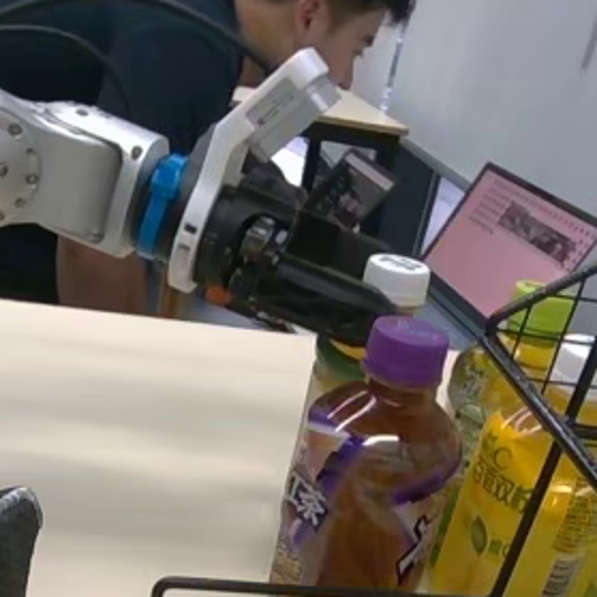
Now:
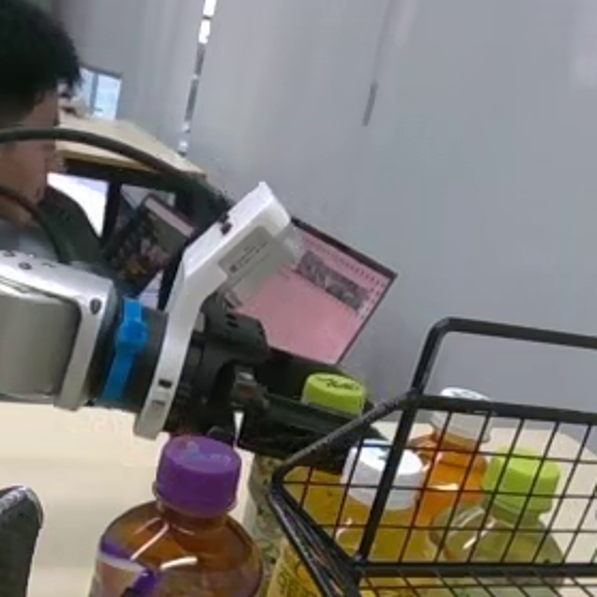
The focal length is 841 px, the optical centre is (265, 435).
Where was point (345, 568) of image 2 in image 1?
[553, 424]
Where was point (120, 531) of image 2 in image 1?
[328, 403]
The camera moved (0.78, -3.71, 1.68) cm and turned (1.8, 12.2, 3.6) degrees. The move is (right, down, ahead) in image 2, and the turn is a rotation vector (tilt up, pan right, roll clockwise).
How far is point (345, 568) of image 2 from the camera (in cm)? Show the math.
Same point in image 1: (553, 424)
Lens distortion: small
Without the rotation = (553, 424) rotated by (-1.8, -12.2, -3.6) degrees = (364, 439)
Disparity in y = 439 - 568 = -129 px
Pixels from centre = 439 - 435 = 4 px
Depth = (focal length * move down - pixels from centre * move ahead) / disparity = (841 * (-3.71) - 4 * 1.68) / (-129) = (-3120.11 - 6.72) / (-129) = -3126.83 / (-129) = 24.2 cm
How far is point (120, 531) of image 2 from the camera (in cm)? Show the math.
Same point in image 1: (328, 403)
Lens distortion: small
Without the rotation = (328, 403) rotated by (-1.8, -12.2, -3.6) degrees = (147, 431)
Disparity in y = 431 - 531 = -100 px
Pixels from centre = 431 - 435 = -4 px
Depth = (focal length * move down - pixels from centre * move ahead) / disparity = (841 * (-3.71) - (-4) * 1.68) / (-100) = (-3120.11 - (-6.72)) / (-100) = -3113.39 / (-100) = 31.1 cm
